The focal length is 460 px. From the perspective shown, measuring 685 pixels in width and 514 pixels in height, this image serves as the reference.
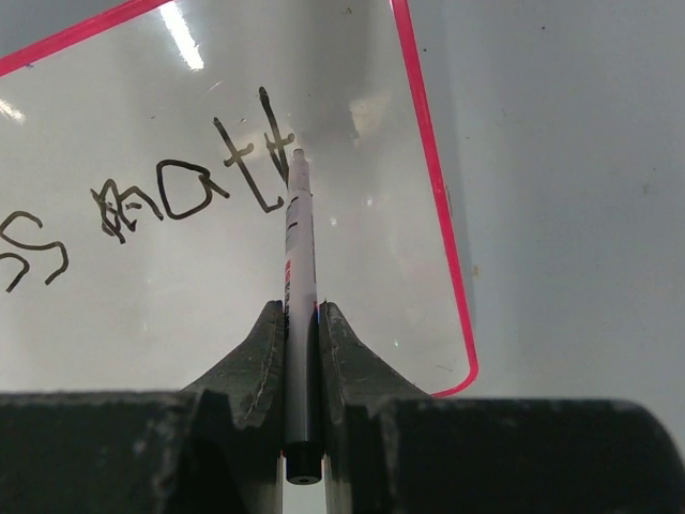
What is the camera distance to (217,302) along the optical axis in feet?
0.849

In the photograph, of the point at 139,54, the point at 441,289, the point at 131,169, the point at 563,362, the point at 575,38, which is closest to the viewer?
the point at 139,54

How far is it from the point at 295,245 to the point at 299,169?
0.144ft

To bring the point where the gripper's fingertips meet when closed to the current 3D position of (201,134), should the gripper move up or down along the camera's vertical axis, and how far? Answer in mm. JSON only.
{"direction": "up", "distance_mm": 72}

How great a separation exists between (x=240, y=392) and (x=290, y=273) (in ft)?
0.247

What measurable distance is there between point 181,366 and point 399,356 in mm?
142

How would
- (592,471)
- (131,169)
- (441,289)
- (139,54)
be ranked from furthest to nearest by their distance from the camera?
(441,289)
(131,169)
(139,54)
(592,471)

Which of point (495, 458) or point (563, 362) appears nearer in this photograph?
point (495, 458)

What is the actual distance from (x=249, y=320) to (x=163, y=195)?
9.2 centimetres

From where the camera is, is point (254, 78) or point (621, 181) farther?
point (621, 181)

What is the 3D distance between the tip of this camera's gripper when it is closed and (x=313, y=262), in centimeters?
1.7

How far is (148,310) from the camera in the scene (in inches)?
10.08

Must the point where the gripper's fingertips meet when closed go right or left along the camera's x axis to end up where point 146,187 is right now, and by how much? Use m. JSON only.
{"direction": "left", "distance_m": 0.081}

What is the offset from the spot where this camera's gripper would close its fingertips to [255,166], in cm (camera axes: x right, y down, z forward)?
(-2.9, -6.0, 6.3)

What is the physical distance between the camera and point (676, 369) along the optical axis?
33.7 centimetres

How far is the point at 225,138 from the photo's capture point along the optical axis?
0.664 ft

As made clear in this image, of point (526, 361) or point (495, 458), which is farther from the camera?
point (526, 361)

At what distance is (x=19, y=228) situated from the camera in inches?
8.52

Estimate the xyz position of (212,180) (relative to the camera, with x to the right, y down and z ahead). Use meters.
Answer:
(-0.062, -0.036, 0.214)

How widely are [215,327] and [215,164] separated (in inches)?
4.17

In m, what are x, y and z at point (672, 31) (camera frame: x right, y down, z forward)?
(0.247, -0.170, 0.365)

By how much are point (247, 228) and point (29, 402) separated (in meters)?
0.202

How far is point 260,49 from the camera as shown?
18.2cm

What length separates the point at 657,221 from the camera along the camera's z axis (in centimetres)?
34.9

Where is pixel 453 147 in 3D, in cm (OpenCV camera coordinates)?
(8.8, -8.9, 37.9)

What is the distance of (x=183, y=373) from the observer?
29.2cm

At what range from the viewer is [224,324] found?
269mm
